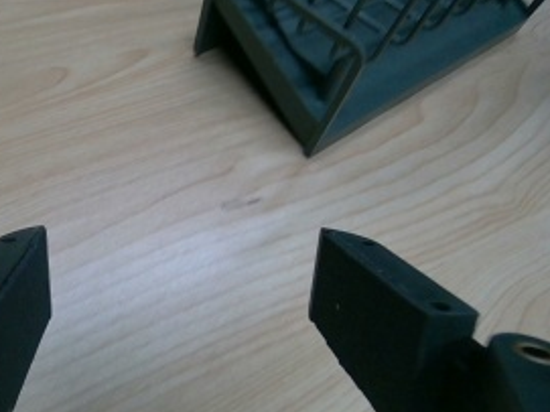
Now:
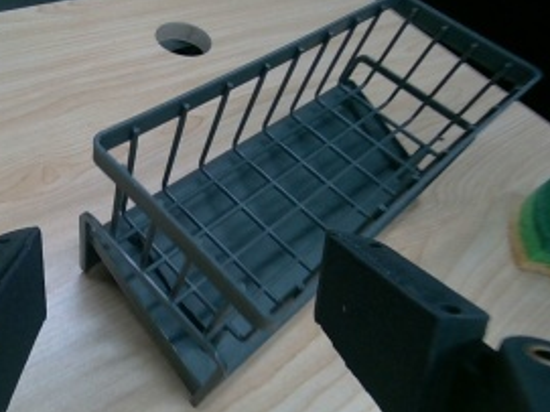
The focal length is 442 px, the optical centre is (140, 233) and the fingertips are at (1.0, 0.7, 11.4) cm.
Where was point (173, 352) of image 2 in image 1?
[291, 97]
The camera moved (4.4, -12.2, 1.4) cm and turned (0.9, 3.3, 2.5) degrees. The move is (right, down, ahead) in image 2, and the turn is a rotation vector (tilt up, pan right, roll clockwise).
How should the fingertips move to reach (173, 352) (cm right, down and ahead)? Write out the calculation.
In image 1: (291, 97)
Lens distortion: small
Corrected for the turn = (291, 97) rotated by (-0.9, -3.3, -2.5) degrees = (257, 101)
Disparity in y = 101 - 352 = -251 px
Pixels from centre = 101 - 233 = -132 px
Depth = (focal length * move down - pixels from centre * move ahead) / disparity = (442 * (-12.2) - (-132) * 1.4) / (-251) = (-5392.4 - (-184.8)) / (-251) = -5207.6 / (-251) = 20.7 cm
Right of the camera = (x - centre x) * depth / focal length = (173 - 140) * 20.7 / 442 = 1.5 cm
Down from the camera = (y - centre y) * depth / focal length = (352 - 233) * 20.7 / 442 = 5.6 cm
Offset = (right, down, depth) - fingertips = (1.5, 5.6, 20.7) - (1.0, 0.7, 11.4) = (0.5, 4.9, 9.3) cm
Is that point where the fingertips would close? no
